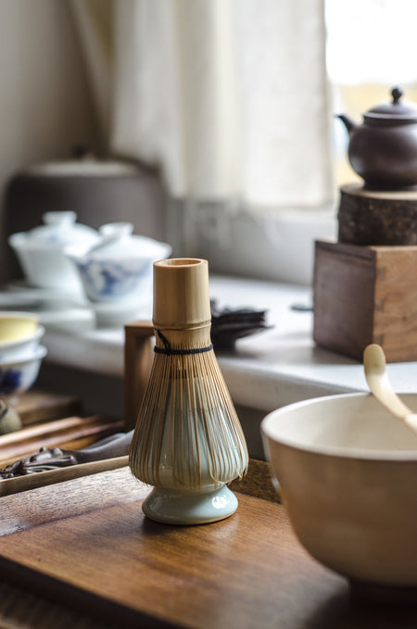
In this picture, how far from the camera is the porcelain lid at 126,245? Estimated at 117.8 cm.
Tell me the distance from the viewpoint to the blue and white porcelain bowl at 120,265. 117.5 cm or so.
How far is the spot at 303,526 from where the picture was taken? Looks like 72.4 cm.
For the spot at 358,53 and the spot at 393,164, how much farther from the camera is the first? by 28.3 cm
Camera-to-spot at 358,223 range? The depth is 101.8 cm.
